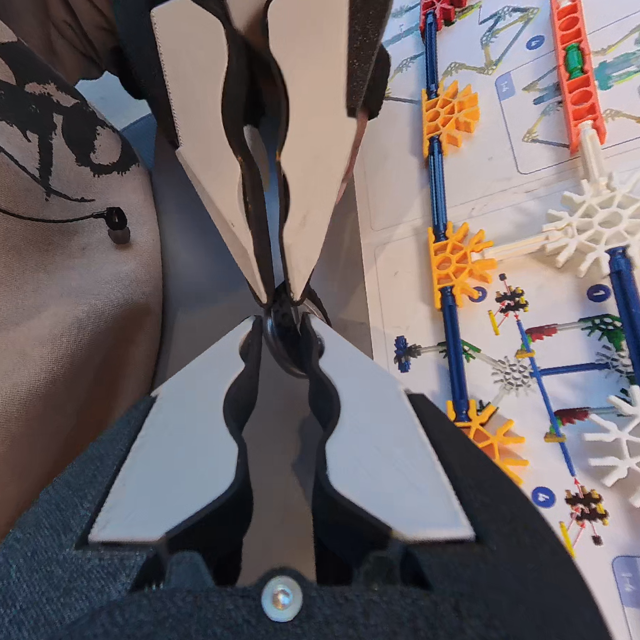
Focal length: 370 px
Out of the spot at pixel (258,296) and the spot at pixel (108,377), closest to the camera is the spot at pixel (258,296).
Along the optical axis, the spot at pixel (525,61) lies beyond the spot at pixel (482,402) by 41 millimeters.
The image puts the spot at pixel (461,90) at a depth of 196 millimeters.
